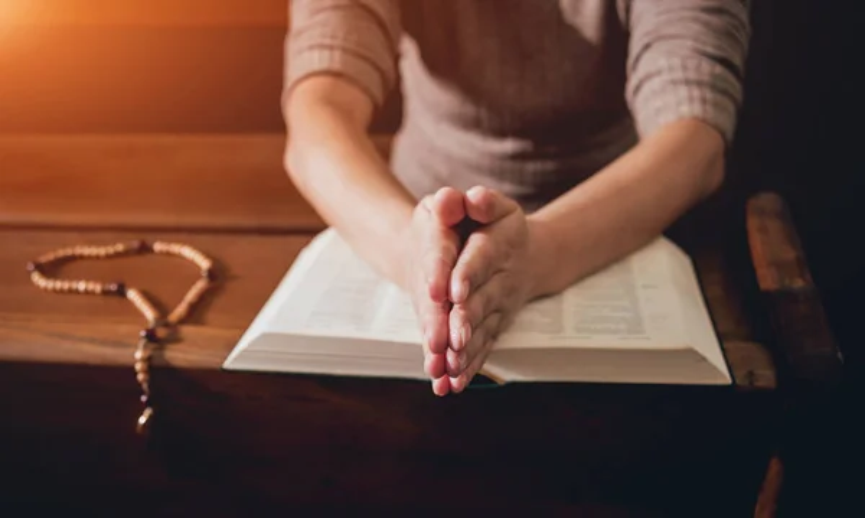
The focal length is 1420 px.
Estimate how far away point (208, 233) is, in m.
1.218
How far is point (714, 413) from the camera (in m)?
0.912
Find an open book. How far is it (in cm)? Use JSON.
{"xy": [535, 347], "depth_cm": 89.7}
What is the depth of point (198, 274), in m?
1.127
